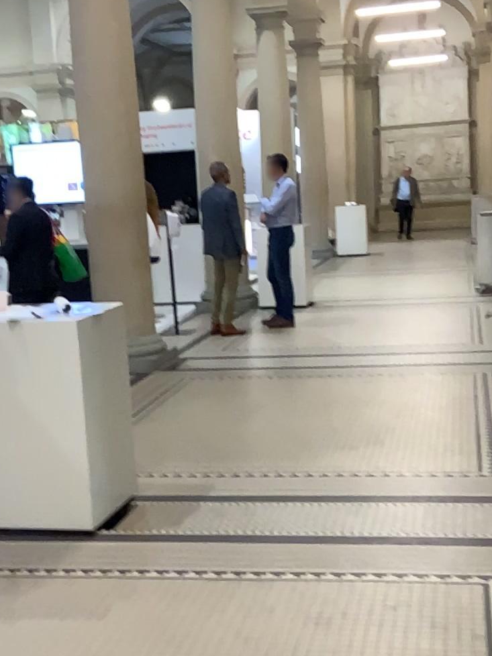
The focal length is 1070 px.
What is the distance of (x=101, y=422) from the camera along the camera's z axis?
4982 mm

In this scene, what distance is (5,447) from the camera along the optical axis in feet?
16.0

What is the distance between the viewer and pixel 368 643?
11.6 feet

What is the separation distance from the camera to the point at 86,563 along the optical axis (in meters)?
4.50

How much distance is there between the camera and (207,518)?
493 cm
